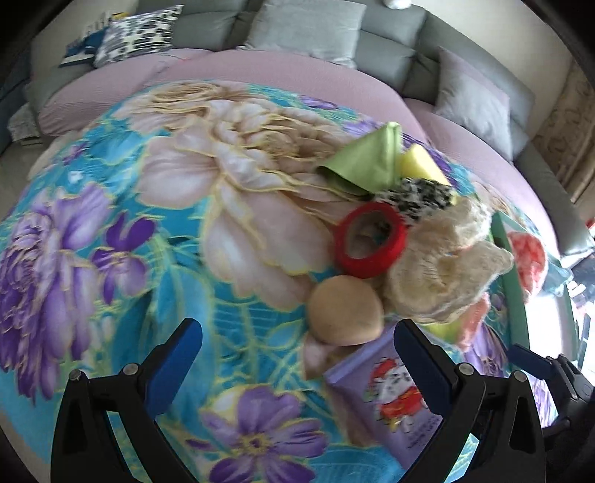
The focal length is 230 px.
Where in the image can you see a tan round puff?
(345, 316)

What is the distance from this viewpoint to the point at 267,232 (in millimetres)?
171

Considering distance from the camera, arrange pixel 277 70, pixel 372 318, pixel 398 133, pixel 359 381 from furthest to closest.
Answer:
pixel 277 70
pixel 398 133
pixel 372 318
pixel 359 381

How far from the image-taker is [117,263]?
0.418ft

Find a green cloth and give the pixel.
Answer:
(367, 159)

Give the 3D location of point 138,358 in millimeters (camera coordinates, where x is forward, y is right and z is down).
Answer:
(103, -95, 62)

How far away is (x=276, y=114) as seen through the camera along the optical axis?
0.858 ft

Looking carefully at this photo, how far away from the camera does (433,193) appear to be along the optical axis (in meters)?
0.159

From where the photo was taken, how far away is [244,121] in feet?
0.775

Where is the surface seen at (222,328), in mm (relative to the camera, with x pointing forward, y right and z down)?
(127, -44, 44)

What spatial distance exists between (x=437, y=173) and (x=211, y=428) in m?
0.291

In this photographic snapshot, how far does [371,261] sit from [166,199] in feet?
0.540

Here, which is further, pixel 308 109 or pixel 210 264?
pixel 308 109

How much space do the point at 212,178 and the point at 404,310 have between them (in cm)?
18.2

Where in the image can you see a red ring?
[369,242]

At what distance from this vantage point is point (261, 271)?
0.507ft

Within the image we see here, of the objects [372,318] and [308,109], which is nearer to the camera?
[372,318]

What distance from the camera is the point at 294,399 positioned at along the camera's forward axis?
0.113 metres

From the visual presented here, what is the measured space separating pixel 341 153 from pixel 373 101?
0.352 metres

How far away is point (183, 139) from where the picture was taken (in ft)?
0.647
